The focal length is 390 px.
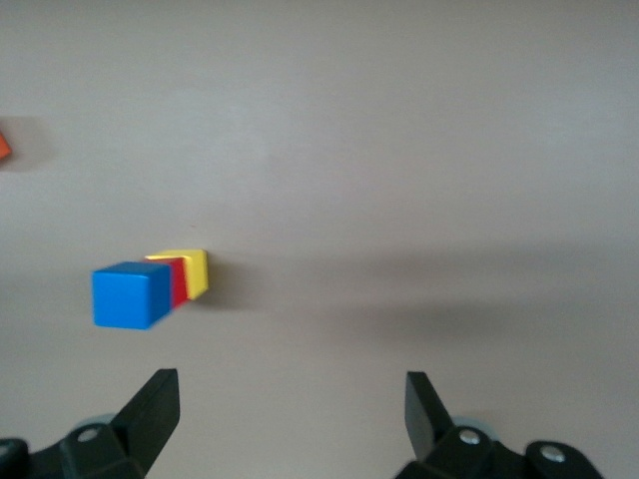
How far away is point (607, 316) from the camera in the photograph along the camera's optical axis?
45.2cm

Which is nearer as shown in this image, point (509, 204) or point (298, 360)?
point (509, 204)

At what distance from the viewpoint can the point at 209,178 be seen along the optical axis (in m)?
0.455

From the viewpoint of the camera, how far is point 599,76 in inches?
16.46

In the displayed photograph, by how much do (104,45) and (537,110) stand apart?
0.497 meters

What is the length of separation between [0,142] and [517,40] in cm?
60.4

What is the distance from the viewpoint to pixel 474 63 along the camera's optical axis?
0.423 meters

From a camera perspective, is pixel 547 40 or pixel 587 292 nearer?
pixel 547 40

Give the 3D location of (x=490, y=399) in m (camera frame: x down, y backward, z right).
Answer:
(0.196, -0.472, 0.208)

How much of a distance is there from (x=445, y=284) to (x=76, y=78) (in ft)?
1.631

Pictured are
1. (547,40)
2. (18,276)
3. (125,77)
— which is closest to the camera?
(547,40)

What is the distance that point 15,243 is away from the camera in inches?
18.84

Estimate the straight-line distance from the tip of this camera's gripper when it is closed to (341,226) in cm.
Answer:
30.2

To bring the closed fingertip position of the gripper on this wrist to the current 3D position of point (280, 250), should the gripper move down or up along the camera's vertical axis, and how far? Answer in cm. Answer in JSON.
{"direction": "up", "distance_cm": 4.8}

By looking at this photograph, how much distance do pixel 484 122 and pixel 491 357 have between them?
0.278m

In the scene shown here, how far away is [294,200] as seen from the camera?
45.3cm

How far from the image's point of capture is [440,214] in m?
0.446

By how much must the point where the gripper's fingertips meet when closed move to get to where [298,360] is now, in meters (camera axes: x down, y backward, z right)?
(0.089, -0.315, -0.019)

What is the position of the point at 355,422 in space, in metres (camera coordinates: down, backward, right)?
(0.229, -0.486, 0.043)

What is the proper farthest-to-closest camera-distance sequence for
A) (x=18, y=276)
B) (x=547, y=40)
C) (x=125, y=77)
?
(x=18, y=276)
(x=125, y=77)
(x=547, y=40)

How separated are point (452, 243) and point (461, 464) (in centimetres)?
37.8

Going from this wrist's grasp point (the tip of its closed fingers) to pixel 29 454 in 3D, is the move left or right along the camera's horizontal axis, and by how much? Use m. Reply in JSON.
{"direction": "left", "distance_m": 0.070}

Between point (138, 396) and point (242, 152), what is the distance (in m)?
0.361

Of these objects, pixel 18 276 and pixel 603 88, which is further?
pixel 18 276

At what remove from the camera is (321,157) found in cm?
44.5

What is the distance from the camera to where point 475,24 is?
41.8 cm

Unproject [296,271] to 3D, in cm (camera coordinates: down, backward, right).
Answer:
(3.7, -46.4, -3.1)
